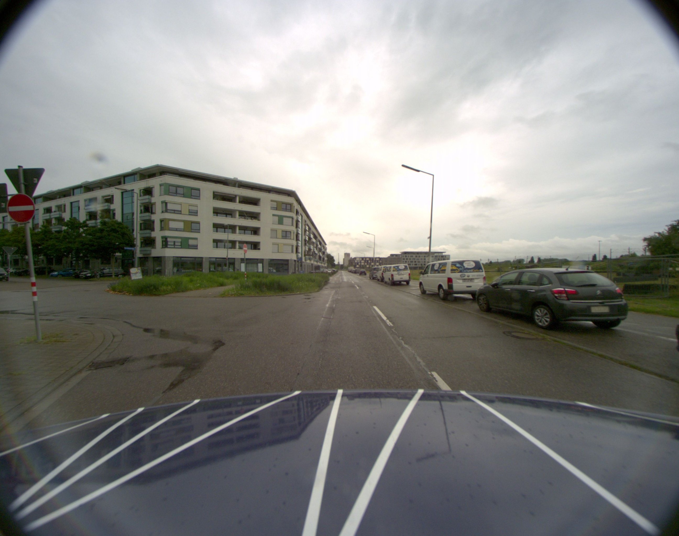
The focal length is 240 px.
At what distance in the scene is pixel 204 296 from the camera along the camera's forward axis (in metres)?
13.5

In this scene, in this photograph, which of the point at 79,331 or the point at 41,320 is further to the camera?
the point at 41,320

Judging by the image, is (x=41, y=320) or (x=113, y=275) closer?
(x=41, y=320)

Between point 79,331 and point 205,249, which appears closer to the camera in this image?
point 79,331

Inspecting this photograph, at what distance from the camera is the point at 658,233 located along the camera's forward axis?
114 feet

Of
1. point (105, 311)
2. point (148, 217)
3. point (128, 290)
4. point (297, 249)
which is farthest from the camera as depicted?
point (297, 249)

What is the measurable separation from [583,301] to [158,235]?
158ft

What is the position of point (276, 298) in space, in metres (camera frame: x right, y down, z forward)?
(-3.62, 1.57, 13.37)

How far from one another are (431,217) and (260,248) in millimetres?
36004

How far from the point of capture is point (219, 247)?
1655 inches

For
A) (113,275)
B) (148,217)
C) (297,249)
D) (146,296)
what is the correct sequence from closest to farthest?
1. (146,296)
2. (113,275)
3. (148,217)
4. (297,249)

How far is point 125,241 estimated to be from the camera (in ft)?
108

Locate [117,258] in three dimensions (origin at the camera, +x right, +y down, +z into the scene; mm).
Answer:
(-38430, -2038, 41045)

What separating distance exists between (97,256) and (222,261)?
59.4ft

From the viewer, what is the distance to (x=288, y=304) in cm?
1116

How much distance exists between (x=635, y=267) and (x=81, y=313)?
5882 centimetres

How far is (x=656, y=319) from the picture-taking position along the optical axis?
7.37 m

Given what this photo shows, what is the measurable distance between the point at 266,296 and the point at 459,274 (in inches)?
403

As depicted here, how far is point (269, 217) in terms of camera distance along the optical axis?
4647 centimetres

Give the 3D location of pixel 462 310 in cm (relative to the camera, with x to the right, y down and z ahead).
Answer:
(492, 159, 960)

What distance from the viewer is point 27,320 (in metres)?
7.79

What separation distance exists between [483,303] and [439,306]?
266 cm

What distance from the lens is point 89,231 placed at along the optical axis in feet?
125
